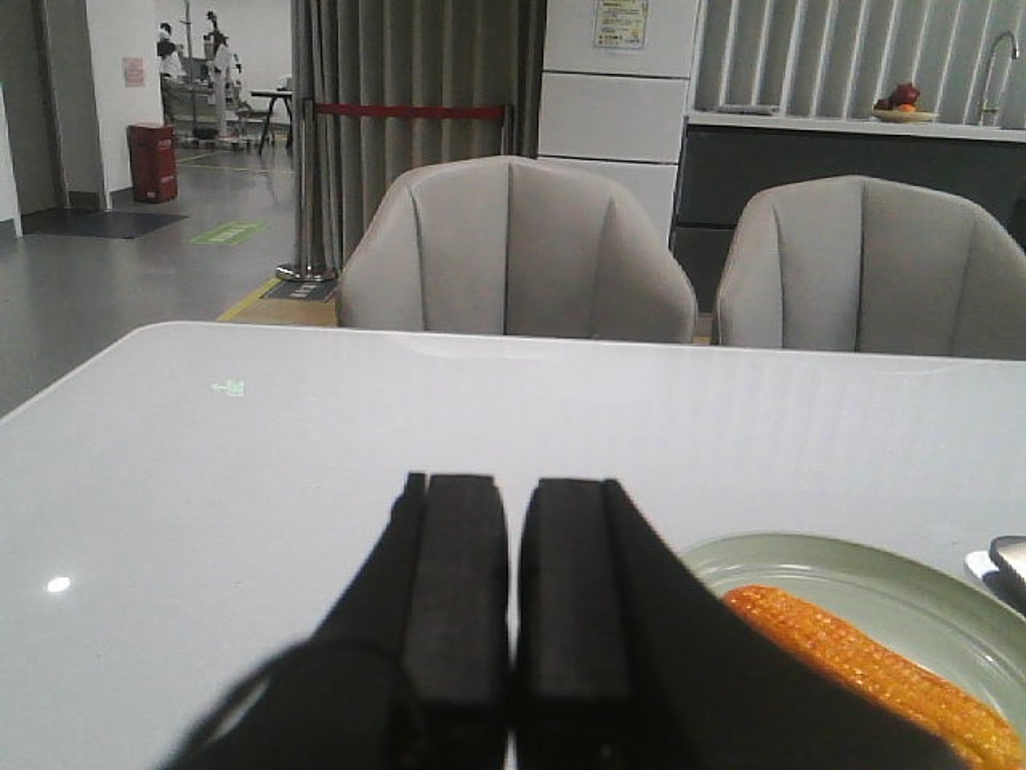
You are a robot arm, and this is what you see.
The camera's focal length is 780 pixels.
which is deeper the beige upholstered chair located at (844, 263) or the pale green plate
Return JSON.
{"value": "beige upholstered chair"}
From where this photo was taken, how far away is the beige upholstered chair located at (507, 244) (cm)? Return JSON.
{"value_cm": 119.3}
